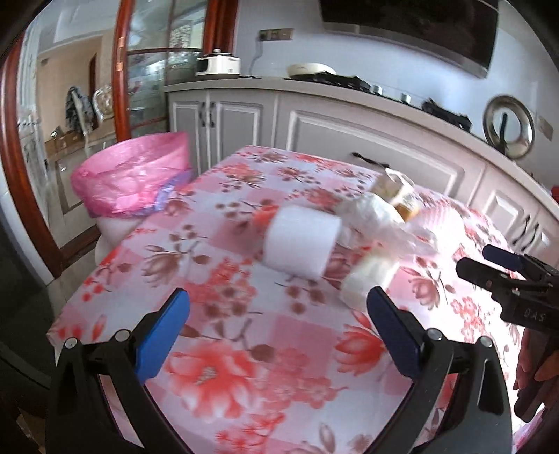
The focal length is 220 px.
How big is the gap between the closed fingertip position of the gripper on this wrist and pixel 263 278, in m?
0.10

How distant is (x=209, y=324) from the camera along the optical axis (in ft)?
0.58

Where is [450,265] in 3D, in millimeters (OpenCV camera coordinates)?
(270, 57, 258)

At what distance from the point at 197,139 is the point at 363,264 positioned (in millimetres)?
1071

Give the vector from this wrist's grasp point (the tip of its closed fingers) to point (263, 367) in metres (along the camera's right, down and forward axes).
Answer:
(-0.012, 0.078, 0.020)

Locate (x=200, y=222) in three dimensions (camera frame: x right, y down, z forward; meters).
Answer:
(-0.111, -0.010, 0.288)

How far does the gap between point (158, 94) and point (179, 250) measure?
54.45 inches

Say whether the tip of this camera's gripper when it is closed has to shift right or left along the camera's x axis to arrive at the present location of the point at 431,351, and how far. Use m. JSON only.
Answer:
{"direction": "right", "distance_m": 0.056}

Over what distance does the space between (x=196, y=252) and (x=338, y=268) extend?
0.17 m

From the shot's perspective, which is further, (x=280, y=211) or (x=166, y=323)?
(x=280, y=211)

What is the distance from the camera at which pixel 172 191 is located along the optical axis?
31.2cm

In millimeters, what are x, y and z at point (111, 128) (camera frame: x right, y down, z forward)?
(-1997, -1207, 1768)

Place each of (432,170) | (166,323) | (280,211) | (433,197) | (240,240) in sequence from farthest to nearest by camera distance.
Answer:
(432,170) → (433,197) → (240,240) → (280,211) → (166,323)

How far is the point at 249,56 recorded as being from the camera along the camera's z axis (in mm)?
1137

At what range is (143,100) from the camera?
0.97 metres

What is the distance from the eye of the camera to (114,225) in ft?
0.92

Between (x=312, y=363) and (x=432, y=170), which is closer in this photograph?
(x=312, y=363)

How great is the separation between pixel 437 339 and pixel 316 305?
0.15 m

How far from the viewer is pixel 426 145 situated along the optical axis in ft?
1.62

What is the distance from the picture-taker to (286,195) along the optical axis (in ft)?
1.19

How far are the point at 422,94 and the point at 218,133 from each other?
1066 mm

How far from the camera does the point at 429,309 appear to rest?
0.20 meters

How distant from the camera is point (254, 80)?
65.8 centimetres

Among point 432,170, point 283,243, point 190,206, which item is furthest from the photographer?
point 432,170

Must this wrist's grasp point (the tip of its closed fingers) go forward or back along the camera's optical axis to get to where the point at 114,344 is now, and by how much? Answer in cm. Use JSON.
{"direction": "back", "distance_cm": 7.5}

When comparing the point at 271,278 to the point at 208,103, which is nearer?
the point at 271,278

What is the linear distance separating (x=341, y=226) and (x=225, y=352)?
0.621 ft
